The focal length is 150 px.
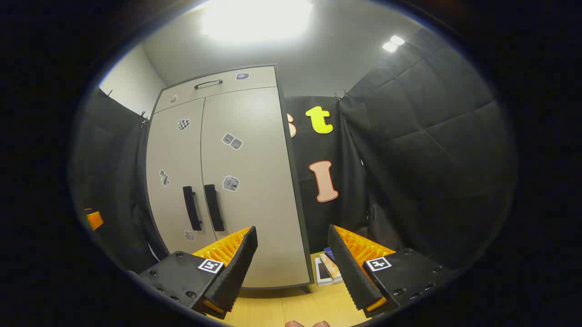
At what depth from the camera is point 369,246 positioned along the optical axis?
9.1 centimetres

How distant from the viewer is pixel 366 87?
0.800 meters

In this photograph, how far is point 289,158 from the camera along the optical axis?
39.3 cm

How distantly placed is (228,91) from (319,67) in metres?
1.217

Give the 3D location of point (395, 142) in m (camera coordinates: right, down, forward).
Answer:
(0.572, -0.154, 0.654)

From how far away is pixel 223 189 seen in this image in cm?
36.0

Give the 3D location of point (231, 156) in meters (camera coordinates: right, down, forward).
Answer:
(-0.167, -0.031, 0.376)

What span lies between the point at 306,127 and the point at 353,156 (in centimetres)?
43.2

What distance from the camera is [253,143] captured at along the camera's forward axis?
39.0 centimetres

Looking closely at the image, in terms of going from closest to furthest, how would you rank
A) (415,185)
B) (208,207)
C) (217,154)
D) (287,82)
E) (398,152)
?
(208,207)
(217,154)
(415,185)
(398,152)
(287,82)

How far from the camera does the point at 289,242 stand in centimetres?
35.9

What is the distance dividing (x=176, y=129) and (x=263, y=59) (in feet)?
6.519

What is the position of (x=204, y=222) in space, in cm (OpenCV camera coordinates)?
(-25.2, 18.2, 33.5)

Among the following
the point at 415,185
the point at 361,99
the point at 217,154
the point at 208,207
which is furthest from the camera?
the point at 361,99

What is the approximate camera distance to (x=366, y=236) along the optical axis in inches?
34.48

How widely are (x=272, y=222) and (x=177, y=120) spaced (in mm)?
495

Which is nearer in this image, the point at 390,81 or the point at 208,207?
the point at 208,207

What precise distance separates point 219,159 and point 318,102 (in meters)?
1.065

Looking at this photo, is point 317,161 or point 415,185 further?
point 317,161

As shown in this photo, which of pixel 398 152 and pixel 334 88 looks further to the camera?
pixel 334 88

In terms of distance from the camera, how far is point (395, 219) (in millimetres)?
701

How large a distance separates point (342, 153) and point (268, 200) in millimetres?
859

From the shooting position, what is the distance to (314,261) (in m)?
0.658
